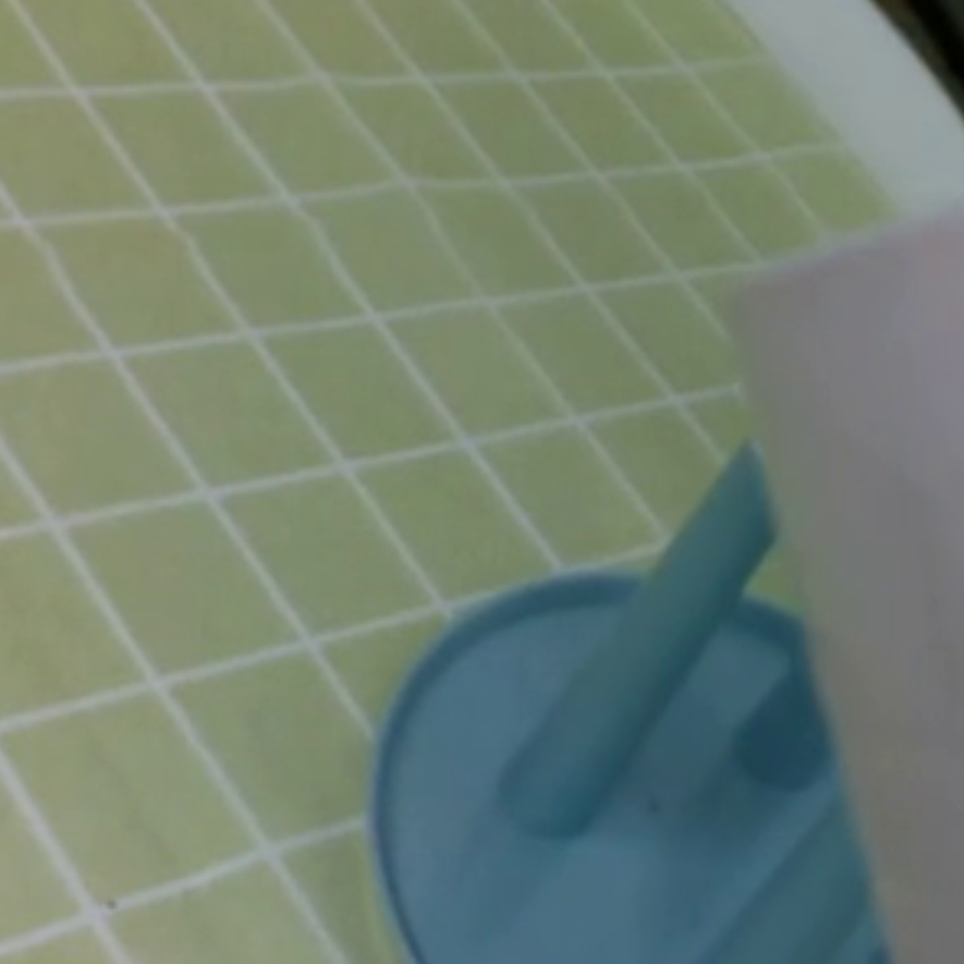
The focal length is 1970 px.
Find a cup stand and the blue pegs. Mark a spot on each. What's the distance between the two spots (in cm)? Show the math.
Cup stand: pixel (540, 923), depth: about 44.0 cm
Blue pegs: pixel (651, 629), depth: about 41.3 cm
Difference in the image plane: about 7.1 cm
Depth difference = 44.0 - 41.3 = 2.7 cm
Straight-line distance = sqrt(difference in the image plane^2 + depth difference^2) = sqrt(7.1^2 + 2.7^2) = 7.6 cm
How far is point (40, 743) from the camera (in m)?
0.418
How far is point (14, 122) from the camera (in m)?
0.546
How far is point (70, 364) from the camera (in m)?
0.494
